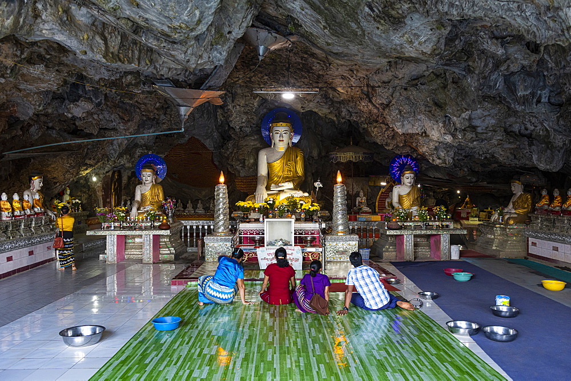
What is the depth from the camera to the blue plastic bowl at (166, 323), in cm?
559.4
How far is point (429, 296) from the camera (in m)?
7.164
